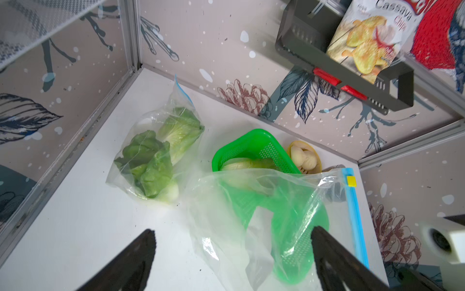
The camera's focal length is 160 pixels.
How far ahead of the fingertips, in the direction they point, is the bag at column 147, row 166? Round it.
8 in
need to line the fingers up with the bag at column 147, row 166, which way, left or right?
left
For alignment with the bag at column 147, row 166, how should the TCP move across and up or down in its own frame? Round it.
7 in to the left, then 4 in down
